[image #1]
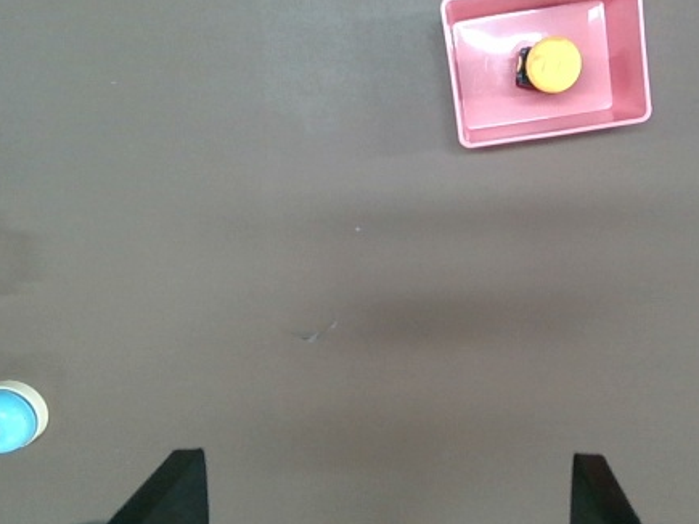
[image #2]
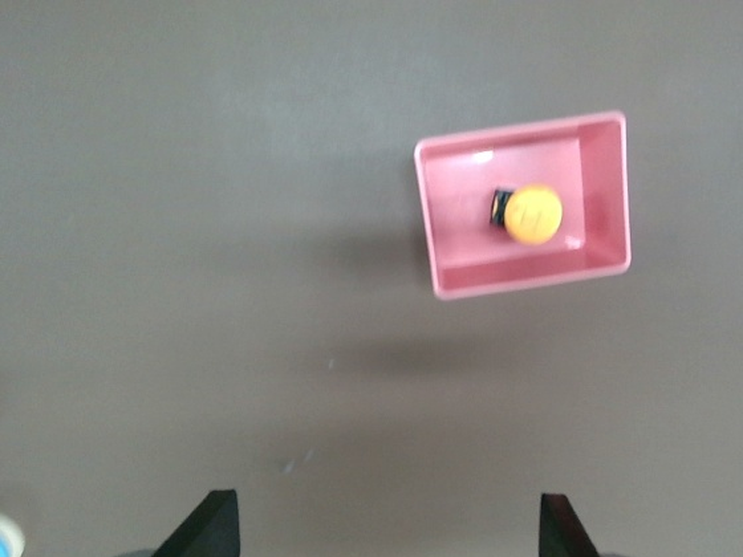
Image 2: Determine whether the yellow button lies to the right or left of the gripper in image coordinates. right
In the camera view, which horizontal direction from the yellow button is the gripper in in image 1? left
